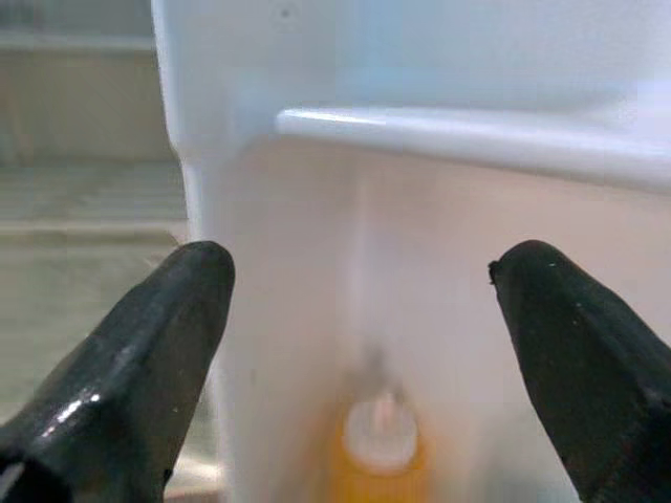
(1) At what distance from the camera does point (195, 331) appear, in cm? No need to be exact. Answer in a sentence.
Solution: The distance from the camera to point (195, 331) is 8 centimeters.
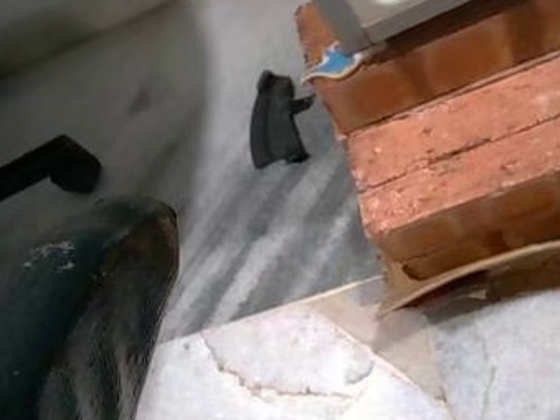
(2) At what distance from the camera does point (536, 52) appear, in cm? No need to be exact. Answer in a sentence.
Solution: The distance from the camera to point (536, 52) is 49 centimeters.
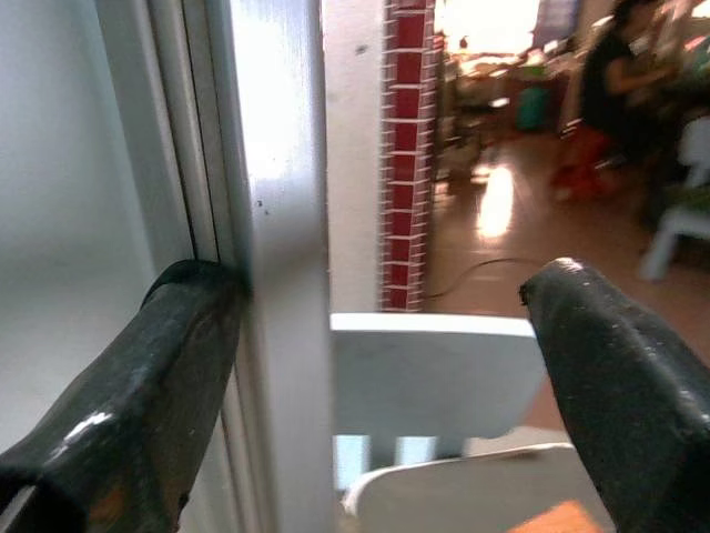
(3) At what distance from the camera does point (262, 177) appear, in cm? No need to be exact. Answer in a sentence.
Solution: The distance from the camera to point (262, 177) is 9 centimeters.
